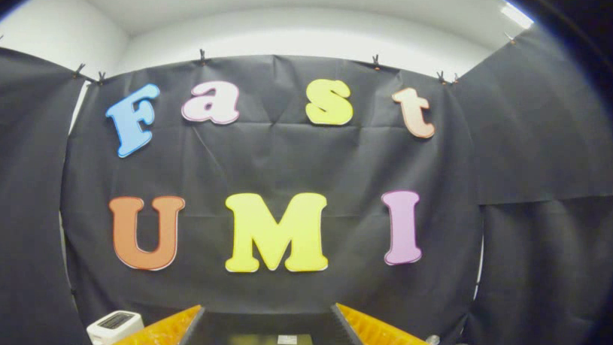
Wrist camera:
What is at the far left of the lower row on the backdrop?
An orange letter U
Find which of the white toaster-like appliance @ [114, 328] and the spot at pixel [474, 185] lies farther from the camera. Answer in a sentence.
My answer is the spot at pixel [474, 185].
Is it more than 70 cm from the camera to the spot at pixel [466, 243]? (yes/no)
yes
Depth-wise, how much farther is the spot at pixel [321, 56] than the spot at pixel [268, 176]? Tell me briefly.
About 19.9 cm further away.
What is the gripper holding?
Nothing
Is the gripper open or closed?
Open
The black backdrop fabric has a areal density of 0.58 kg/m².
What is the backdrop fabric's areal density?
0.58 kg/m²
What's the distance to the spot at pixel [250, 243] from the camera position? Answer in a sentence.
It's 75.7 cm away.
